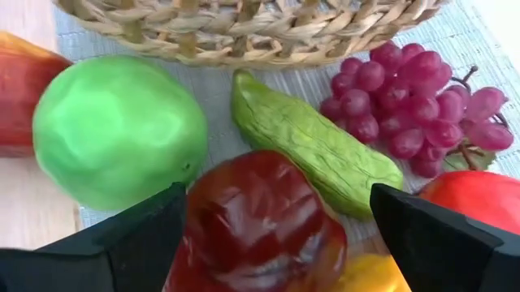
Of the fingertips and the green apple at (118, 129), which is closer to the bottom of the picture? The fingertips are nearer the bottom of the picture than the green apple at (118, 129).
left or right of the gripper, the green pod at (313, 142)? Right, that's it.
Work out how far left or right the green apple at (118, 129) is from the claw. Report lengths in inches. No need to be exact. Something like 3 inches left.
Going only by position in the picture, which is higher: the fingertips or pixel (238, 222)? The fingertips are higher in the picture.
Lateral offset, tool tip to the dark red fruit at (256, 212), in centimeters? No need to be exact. 1 centimeter left.
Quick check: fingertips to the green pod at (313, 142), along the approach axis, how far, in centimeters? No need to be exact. Looks like 5 centimeters.
